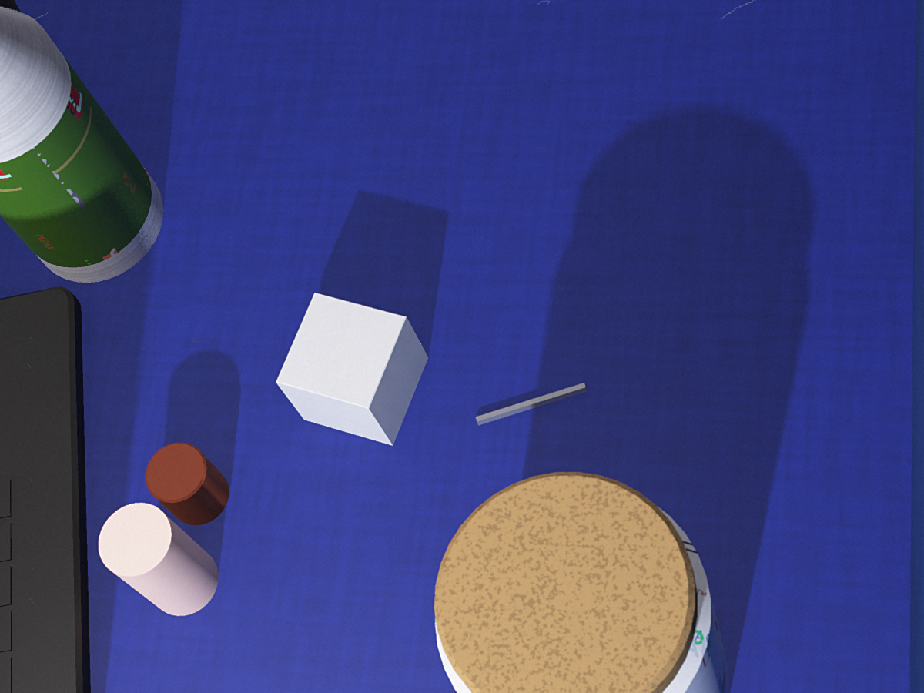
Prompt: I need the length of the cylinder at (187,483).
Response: Approx. 3.7 cm.

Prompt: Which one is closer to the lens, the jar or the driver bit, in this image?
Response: The jar.

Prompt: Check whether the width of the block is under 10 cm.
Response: Yep.

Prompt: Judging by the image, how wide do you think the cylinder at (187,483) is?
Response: Approx. 2.5 cm.

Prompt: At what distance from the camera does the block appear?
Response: Approx. 67.3 cm.

